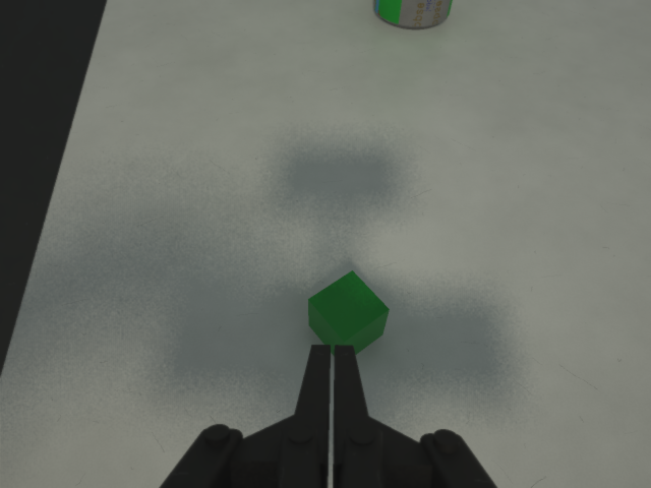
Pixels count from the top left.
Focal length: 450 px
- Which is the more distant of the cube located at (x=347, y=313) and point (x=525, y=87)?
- point (x=525, y=87)
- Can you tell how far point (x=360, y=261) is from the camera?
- roughly 239 millimetres
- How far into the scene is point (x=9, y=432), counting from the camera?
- roughly 186 millimetres
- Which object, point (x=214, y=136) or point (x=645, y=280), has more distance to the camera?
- point (x=214, y=136)
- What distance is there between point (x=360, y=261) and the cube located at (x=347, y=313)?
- roughly 52 millimetres
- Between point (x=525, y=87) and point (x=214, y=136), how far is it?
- roughly 228 millimetres
